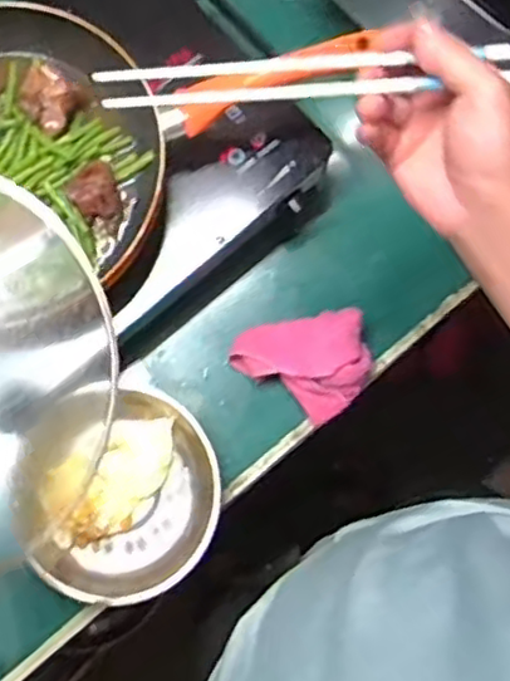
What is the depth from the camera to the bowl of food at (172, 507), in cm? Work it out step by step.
Edges: (184, 406), (83, 603)
Physical size across the view ≈ 19.1 cm
Size in pixels = √((184 − 83)² + (603 − 406)²) = 221 px
Focal length ≈ 760 px
Distance from the camera = focal length × physical size / size in pixels = 760 × 19.1 / 221 = 65.7 cm
